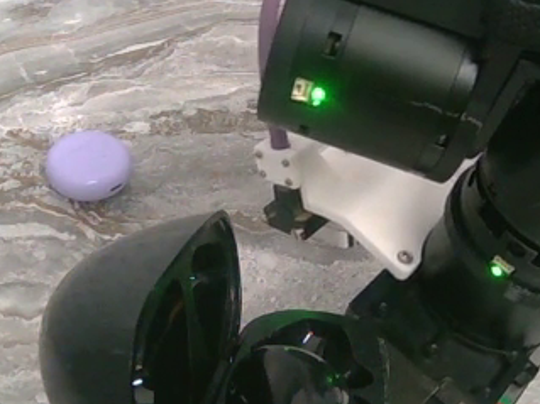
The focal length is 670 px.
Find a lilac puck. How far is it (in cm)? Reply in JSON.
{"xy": [88, 168], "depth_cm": 38.1}
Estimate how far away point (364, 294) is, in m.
0.243
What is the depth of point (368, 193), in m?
0.261
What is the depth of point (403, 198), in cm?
26.1
